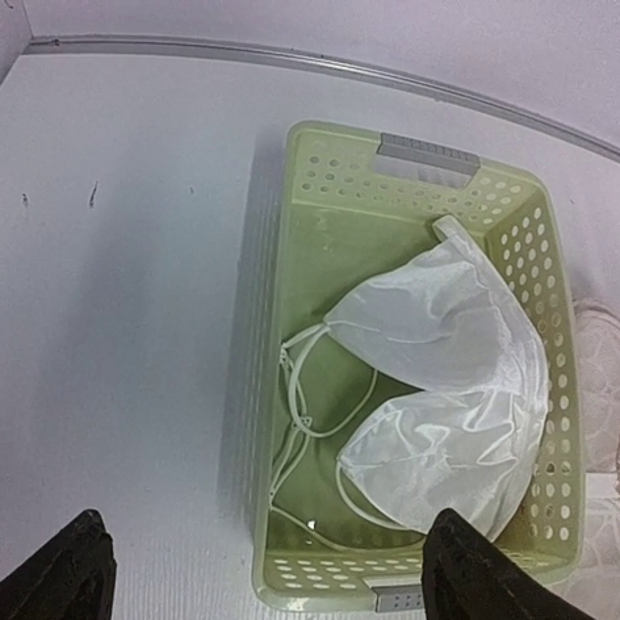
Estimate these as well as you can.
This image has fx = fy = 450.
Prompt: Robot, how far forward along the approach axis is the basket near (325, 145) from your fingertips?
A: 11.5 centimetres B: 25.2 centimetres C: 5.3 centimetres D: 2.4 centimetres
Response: B

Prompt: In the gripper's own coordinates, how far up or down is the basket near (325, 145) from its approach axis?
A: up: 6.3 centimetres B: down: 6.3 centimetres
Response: A

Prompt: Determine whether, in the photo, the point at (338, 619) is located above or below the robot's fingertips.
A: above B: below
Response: B

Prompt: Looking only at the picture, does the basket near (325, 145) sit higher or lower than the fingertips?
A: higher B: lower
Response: A

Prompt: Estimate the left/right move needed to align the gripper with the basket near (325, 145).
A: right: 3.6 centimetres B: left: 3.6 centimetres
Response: A

